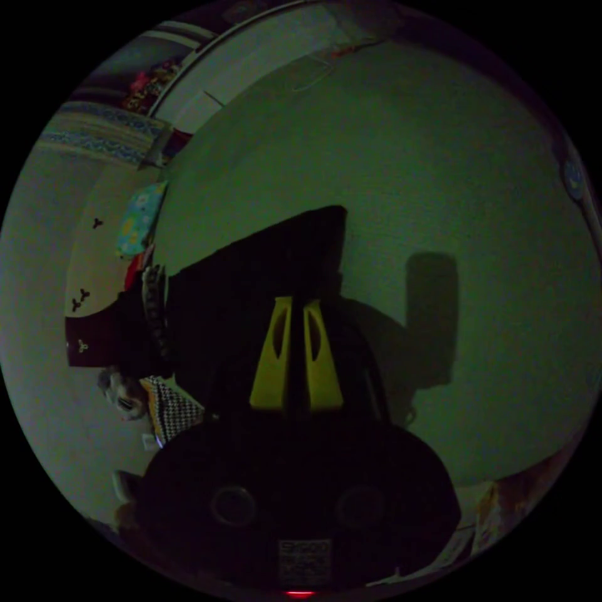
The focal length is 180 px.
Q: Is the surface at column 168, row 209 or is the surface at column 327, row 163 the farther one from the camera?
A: The surface at column 168, row 209
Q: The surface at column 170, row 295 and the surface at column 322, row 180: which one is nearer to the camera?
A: The surface at column 322, row 180
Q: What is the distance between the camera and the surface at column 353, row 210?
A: 33.4 cm
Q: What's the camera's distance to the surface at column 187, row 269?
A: 71.2 cm
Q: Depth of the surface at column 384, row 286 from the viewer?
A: 30.8 cm
